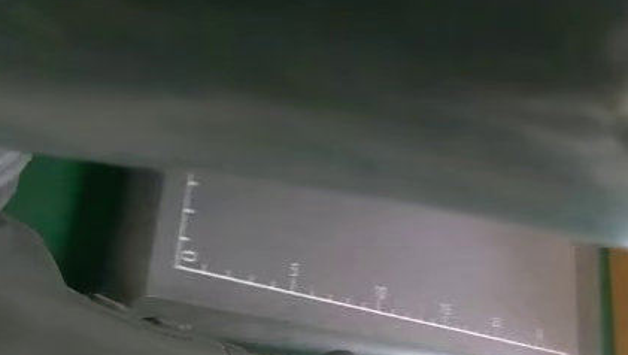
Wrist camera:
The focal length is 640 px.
Between the surface at <494, 322> and the surface at <163, 190>, which is nearer the lens?
the surface at <163, 190>

So how far away from us is the surface at <564, 260> in this picture, in cm?
41.5cm

Of the surface at <166, 251> and the surface at <355, 302>, which has the smaller depth?
the surface at <166, 251>

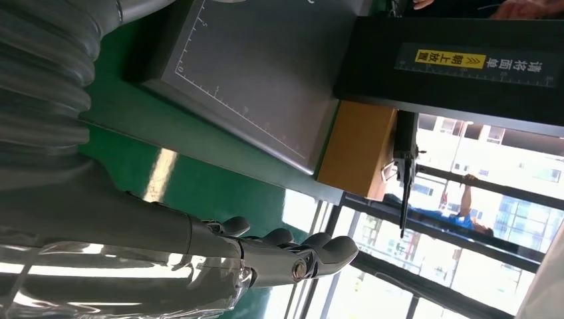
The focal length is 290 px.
Between the surface at <330, 171> and the surface at <508, 84>, which is nearer the lens?
the surface at <508, 84>

So how far away from us is the surface at <467, 270> in this picture, in cm?
236.0cm

Of the surface at <479, 47> and the surface at <352, 58>, which has the smaller depth?
the surface at <479, 47>

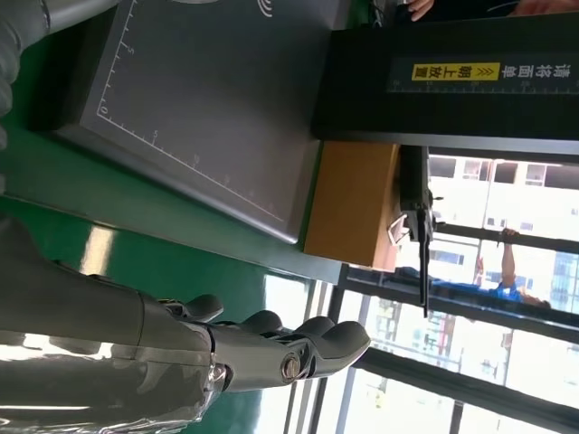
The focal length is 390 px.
Between the surface at <474, 318> and the surface at <297, 114>, which is nearer the lens?
the surface at <297, 114>

So how far away from us is the surface at <519, 260> in this picture, in cm?
258.3cm

Of the surface at <253, 250> and the surface at <373, 252>, which has the smaller depth?
the surface at <253, 250>

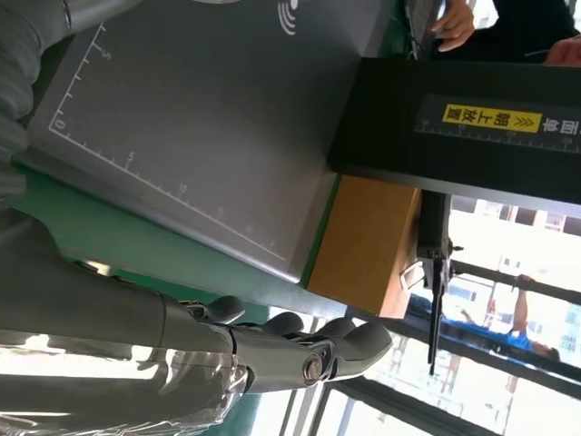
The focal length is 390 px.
Between the surface at <335, 98> and the surface at <415, 44>, which is nearer the lens?
the surface at <335, 98>

So how far away from us is the surface at <185, 123> in this picture, in cm?
26.4cm

Of the surface at <276, 28> and the surface at <388, 120>, which has the smaller depth?
the surface at <276, 28>

